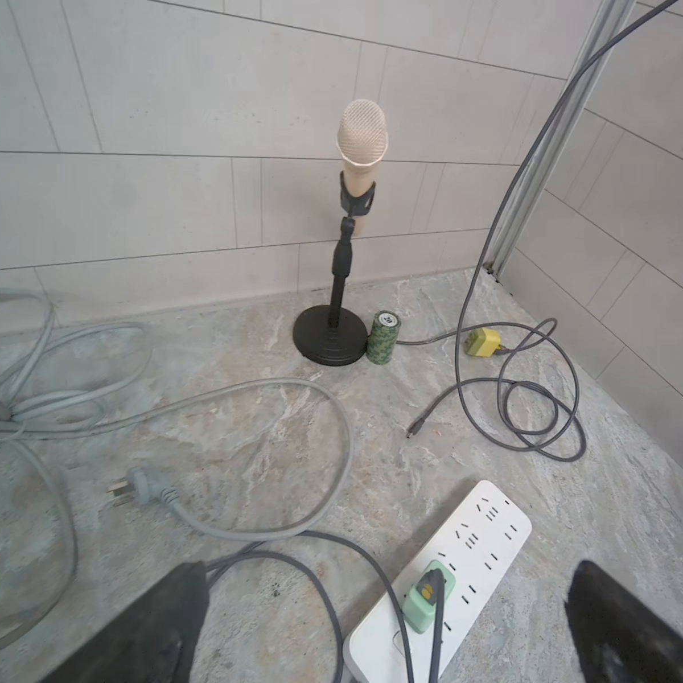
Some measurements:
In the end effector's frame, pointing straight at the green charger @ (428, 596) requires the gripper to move down.
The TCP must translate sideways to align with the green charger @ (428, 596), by 33 mm to the right.
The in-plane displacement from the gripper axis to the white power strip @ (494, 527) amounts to 114 mm to the right and 243 mm down.
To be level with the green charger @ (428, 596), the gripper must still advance 122 mm.
